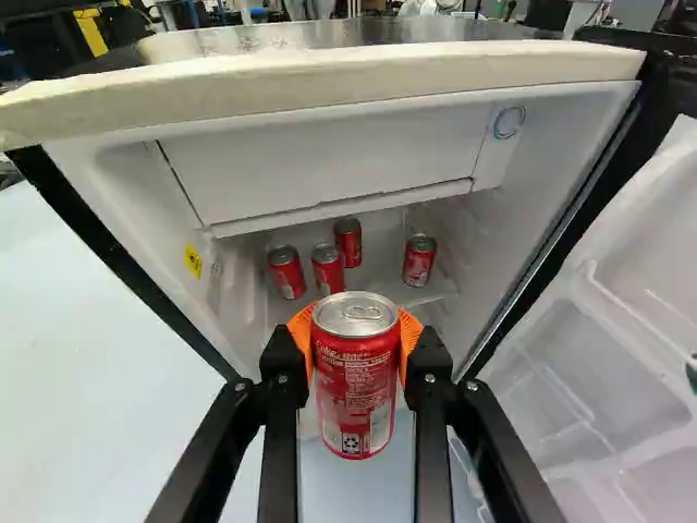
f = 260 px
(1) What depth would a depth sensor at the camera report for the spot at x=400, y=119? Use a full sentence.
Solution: In camera coordinates, the spot at x=400, y=119 has a depth of 26.1 centimeters.
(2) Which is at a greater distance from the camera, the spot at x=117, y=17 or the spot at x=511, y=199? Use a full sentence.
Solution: Of the spot at x=117, y=17 and the spot at x=511, y=199, the one with the larger depth is the spot at x=117, y=17.
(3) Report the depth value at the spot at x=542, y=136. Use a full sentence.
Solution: Relative to the camera, the spot at x=542, y=136 sits at a depth of 28.9 centimeters.
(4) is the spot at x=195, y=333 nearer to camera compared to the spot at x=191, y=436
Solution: Yes.
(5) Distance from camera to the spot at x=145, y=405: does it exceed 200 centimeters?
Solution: No.
